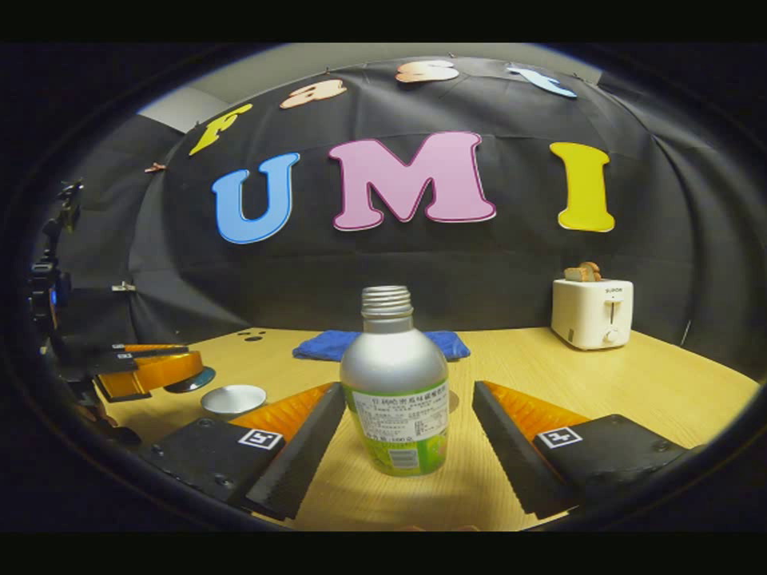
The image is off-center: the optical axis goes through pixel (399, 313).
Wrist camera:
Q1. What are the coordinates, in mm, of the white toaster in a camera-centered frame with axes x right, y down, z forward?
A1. 350, -17, 384

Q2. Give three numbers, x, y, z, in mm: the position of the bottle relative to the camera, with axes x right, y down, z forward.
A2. -3, 37, 141

